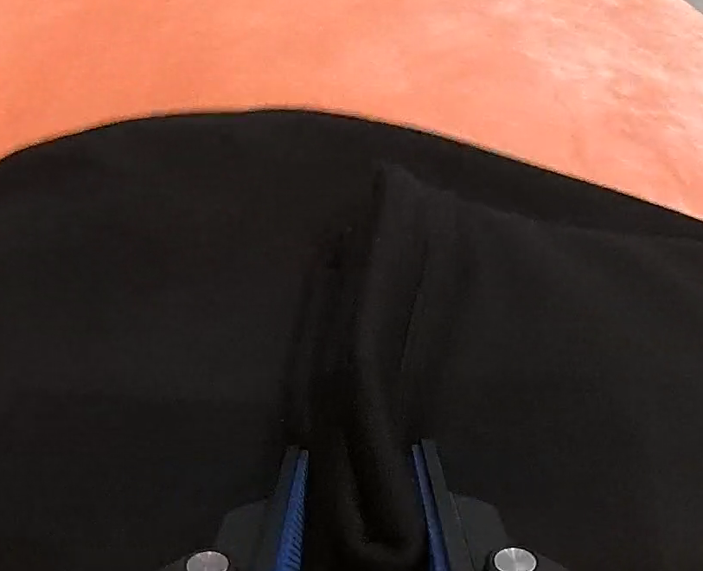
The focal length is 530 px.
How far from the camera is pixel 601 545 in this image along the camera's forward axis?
110mm

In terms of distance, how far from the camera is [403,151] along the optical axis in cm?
19.9

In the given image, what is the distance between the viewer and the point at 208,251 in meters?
0.160

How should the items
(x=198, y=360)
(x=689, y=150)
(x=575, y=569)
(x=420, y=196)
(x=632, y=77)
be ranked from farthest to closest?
(x=632, y=77) > (x=689, y=150) > (x=420, y=196) > (x=198, y=360) > (x=575, y=569)

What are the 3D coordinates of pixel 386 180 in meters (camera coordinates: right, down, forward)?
(0.011, -0.034, 0.171)

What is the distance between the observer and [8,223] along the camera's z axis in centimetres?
16.3

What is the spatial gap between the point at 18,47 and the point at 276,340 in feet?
1.027

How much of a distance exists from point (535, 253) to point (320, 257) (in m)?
0.068

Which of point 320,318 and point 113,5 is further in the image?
point 113,5

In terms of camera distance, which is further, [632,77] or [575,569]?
[632,77]

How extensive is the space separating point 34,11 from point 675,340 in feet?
1.543

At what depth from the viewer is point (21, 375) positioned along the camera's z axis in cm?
12.7

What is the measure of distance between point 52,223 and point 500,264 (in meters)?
0.148

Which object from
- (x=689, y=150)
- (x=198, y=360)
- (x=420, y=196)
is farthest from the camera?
(x=689, y=150)

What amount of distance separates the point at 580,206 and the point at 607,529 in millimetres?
124

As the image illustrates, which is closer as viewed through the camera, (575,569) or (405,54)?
(575,569)

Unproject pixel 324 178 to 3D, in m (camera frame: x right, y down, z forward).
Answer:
(-0.009, -0.037, 0.185)

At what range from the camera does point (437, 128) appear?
252 millimetres

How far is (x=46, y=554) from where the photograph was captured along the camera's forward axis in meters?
0.099

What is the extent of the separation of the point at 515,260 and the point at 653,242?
0.069m

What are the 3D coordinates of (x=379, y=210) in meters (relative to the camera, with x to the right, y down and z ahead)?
(0.008, -0.023, 0.163)

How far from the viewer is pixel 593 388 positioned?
0.450 ft

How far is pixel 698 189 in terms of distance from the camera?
0.849 ft
